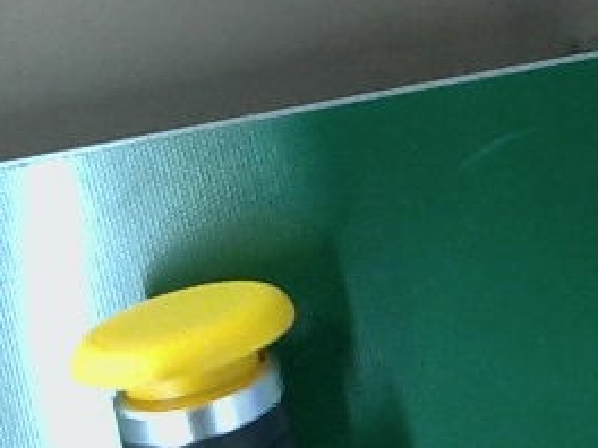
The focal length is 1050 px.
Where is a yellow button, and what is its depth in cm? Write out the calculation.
Location: (184, 347)
Edge pixels: (85, 382), (294, 312)
Size in the image = sqrt((294 - 85)**2 + (382 - 312)**2) = 220 px
True size ~ 3.8 cm
Depth = focal length * true size / size in the image = 1050 * 3.8 / 220 = 18.1 cm
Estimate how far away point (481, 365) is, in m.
0.192
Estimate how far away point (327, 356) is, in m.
0.197
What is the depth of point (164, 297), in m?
0.197
